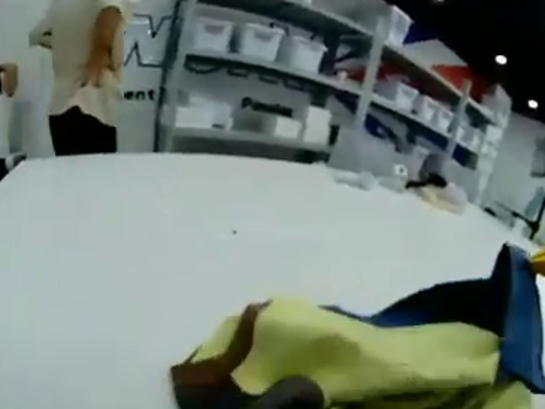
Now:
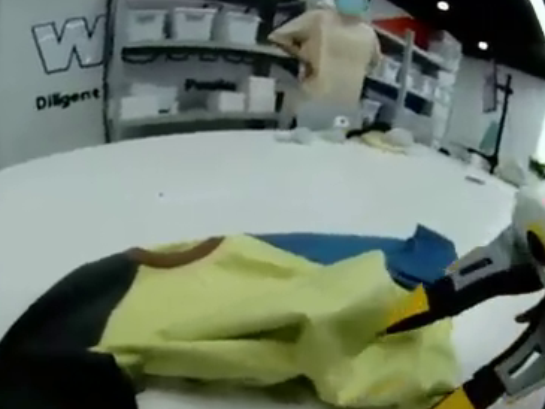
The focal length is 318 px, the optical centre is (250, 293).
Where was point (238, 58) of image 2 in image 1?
[298, 85]
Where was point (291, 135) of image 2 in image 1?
[357, 179]
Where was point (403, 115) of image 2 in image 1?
[450, 166]
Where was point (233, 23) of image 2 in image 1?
[300, 48]
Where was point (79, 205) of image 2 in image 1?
[139, 224]
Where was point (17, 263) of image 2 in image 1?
[63, 286]
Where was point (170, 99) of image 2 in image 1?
[226, 114]
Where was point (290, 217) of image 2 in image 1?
[370, 283]
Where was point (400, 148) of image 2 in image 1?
[455, 207]
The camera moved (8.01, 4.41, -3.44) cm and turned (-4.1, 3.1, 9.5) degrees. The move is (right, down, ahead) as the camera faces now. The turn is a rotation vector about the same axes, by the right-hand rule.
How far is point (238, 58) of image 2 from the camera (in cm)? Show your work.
Match in image 1: (298, 85)
Lens distortion: too large to triangulate
Depth by eye ≈ 242.0 cm
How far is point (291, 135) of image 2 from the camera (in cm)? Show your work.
Match in image 1: (357, 179)
Lens distortion: too large to triangulate
Depth by eye ≈ 99.7 cm
